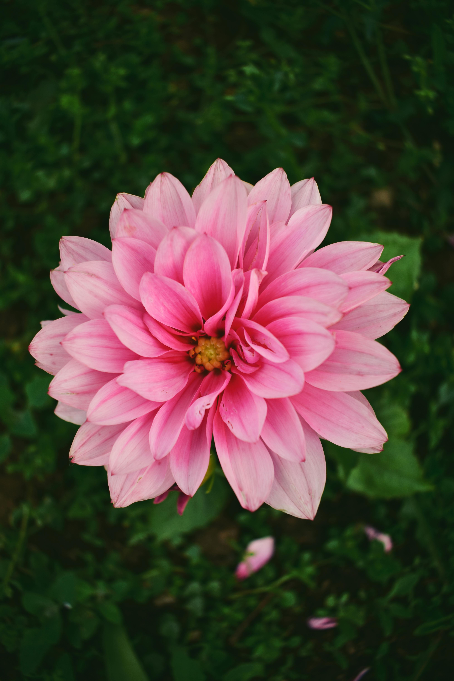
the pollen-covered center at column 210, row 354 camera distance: 16.5 centimetres.
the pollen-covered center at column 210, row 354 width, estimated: 1.3 centimetres.
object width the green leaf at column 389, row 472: 3.3 centimetres.
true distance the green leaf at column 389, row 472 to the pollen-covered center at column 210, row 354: 12.0 centimetres.
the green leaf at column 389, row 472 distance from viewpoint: 23.6 centimetres.
